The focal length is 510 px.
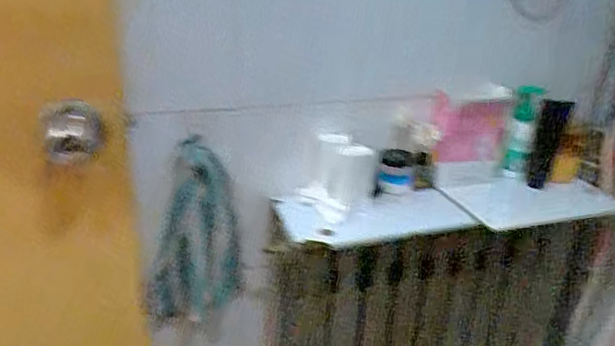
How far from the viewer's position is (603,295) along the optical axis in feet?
3.757

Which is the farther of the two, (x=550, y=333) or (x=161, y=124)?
(x=550, y=333)

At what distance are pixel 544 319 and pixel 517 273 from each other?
147 millimetres

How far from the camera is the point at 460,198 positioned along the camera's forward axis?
3.065 feet

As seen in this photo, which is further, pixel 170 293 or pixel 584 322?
pixel 584 322

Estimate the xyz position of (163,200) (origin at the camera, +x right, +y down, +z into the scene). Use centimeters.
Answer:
(-22.9, 4.4, 81.0)

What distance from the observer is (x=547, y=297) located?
3.990 feet

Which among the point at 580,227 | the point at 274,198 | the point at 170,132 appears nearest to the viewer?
the point at 170,132

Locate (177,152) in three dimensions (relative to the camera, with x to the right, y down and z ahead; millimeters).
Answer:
(-197, -31, 776)

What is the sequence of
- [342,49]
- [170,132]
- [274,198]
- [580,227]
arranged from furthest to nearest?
[580,227], [274,198], [170,132], [342,49]

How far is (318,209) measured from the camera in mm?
838

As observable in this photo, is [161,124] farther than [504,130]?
No

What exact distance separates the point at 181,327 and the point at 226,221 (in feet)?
0.696

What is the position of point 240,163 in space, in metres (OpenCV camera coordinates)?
(-0.122, -0.018, 0.925)

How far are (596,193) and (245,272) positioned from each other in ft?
2.200

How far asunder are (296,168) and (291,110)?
146mm

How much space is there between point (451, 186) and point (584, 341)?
59.4cm

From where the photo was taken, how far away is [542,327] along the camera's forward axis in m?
1.251

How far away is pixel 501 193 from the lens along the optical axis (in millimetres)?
957

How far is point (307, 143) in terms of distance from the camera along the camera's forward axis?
88.2 centimetres

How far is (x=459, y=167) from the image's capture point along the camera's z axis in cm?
93.5

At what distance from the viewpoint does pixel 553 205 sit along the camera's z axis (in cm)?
96.0

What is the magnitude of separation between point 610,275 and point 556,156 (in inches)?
14.16
